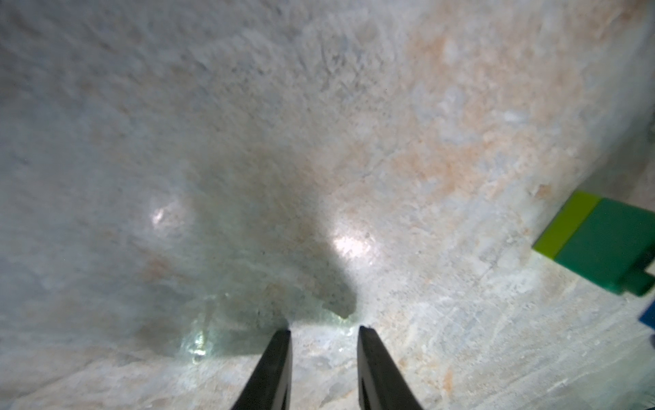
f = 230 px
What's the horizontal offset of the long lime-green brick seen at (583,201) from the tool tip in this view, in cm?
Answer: 11.8cm to the right
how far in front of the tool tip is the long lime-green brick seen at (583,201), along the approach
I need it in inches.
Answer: 1.3in
